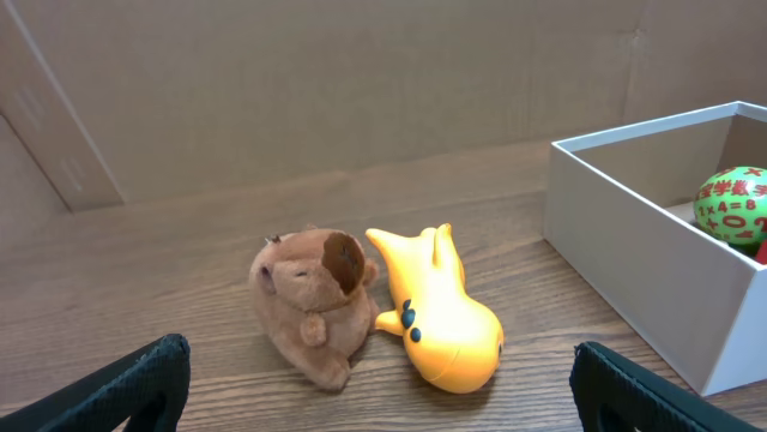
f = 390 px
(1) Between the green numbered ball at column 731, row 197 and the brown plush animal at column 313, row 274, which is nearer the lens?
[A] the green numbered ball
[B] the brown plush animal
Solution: [B]
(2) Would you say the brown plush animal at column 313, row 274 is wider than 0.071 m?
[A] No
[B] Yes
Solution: [B]
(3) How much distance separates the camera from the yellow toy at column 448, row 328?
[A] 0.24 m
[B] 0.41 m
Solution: [A]
